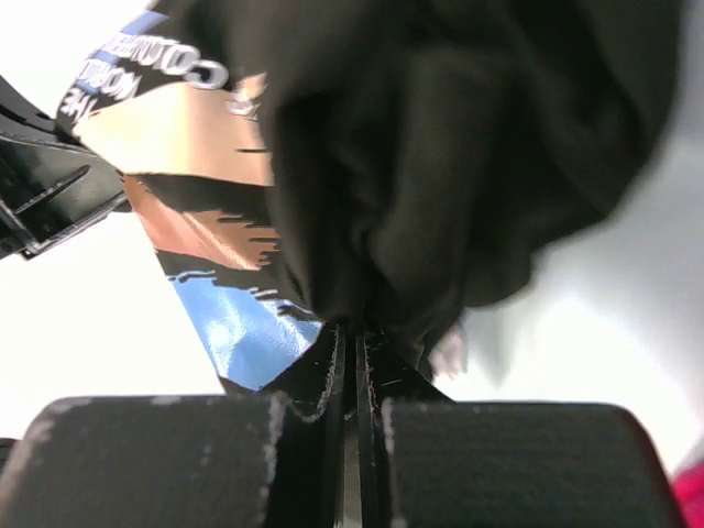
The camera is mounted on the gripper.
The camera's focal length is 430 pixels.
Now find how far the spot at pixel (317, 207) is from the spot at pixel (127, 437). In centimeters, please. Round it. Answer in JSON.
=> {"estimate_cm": 9}
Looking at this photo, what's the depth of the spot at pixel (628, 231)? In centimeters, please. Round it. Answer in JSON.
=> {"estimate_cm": 12}
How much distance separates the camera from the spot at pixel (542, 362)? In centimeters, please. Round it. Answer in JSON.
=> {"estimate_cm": 16}
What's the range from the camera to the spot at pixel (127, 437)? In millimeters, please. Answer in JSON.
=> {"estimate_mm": 33}
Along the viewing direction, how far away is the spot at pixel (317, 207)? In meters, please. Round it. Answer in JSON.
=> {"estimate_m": 0.12}
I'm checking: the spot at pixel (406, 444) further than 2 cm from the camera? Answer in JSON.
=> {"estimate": true}
